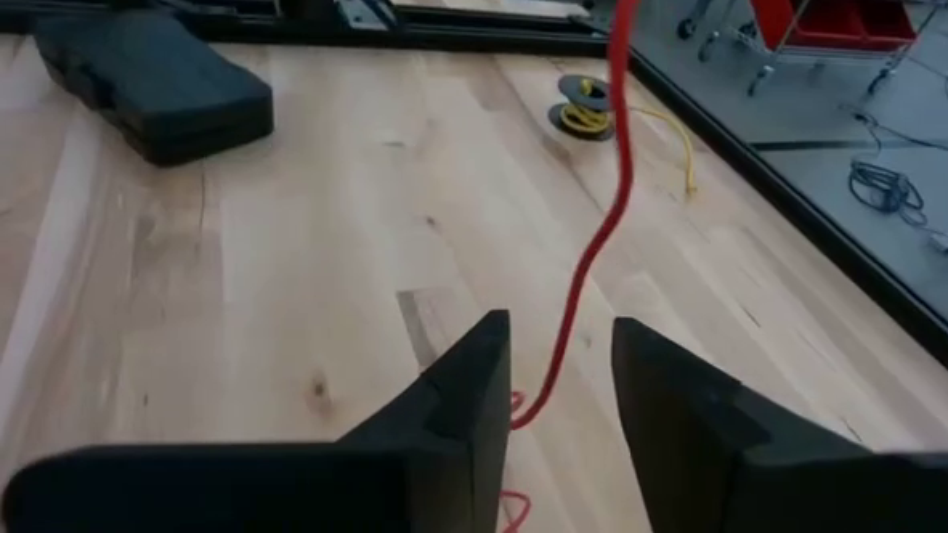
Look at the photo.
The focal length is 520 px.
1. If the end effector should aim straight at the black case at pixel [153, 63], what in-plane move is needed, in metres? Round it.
Roughly 0.26 metres to the left and 0.05 metres up.
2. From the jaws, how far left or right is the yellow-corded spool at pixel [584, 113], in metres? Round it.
0.05 metres to the right or so.
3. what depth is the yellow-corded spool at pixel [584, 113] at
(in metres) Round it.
0.49 metres.
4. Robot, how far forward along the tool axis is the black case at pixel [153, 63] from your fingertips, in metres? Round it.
Looks like 0.28 metres.
